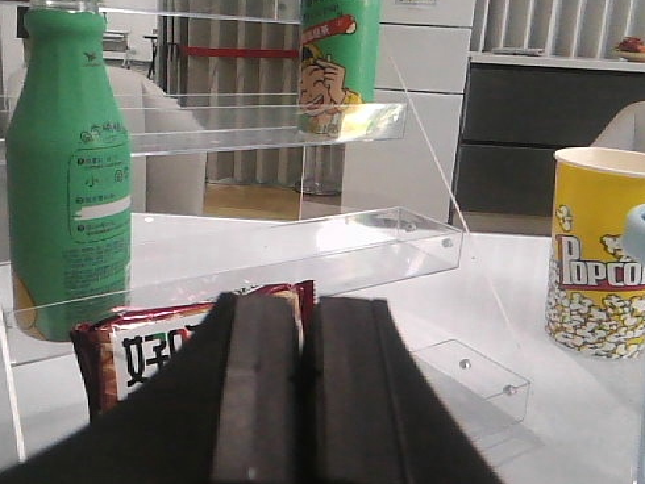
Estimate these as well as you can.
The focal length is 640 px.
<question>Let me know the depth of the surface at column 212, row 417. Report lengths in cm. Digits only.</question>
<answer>7.6</answer>
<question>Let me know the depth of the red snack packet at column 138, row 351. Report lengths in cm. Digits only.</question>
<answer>33.4</answer>
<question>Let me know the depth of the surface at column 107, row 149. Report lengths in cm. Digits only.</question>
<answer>34.2</answer>
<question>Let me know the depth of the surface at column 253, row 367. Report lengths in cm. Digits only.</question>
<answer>8.8</answer>
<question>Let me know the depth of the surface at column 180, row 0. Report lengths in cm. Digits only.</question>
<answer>49.7</answer>
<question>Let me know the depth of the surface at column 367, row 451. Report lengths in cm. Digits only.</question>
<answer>7.4</answer>
